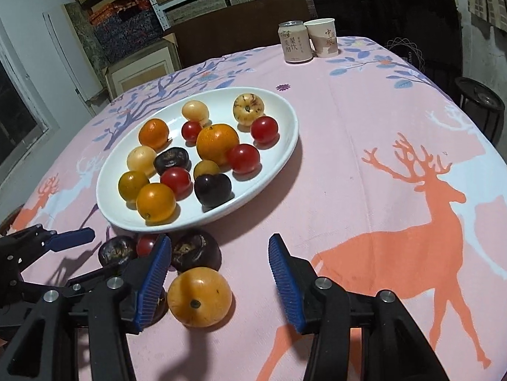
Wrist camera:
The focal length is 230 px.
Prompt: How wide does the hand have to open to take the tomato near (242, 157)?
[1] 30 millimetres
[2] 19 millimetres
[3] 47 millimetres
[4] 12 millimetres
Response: [1] 30 millimetres

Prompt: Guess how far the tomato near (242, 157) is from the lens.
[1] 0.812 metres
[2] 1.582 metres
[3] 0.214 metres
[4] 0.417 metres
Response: [3] 0.214 metres

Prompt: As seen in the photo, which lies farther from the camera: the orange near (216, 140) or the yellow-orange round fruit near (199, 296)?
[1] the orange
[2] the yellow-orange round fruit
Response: [1] the orange

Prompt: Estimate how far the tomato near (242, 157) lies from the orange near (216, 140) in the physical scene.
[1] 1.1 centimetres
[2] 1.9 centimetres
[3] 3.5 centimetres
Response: [3] 3.5 centimetres

